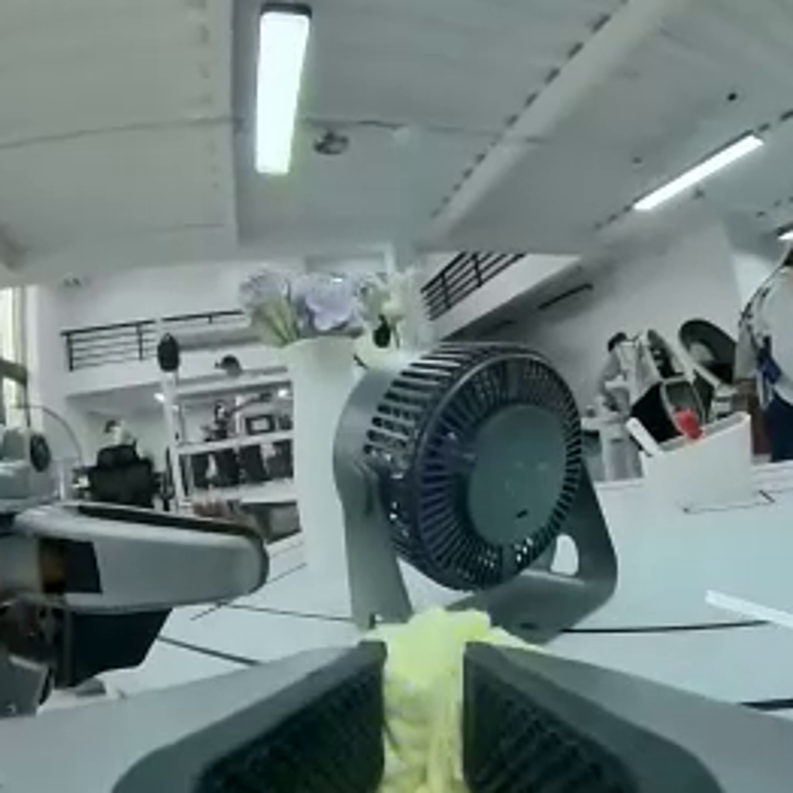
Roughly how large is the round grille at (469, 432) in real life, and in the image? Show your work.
Actual size ≈ 13.7 cm
Edge pixels: (440, 349), (518, 569)
Size in pixels = √((518 − 440)² + (569 − 349)²) = 233 px
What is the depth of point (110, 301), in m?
4.03
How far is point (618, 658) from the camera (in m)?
0.22
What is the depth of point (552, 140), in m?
2.97
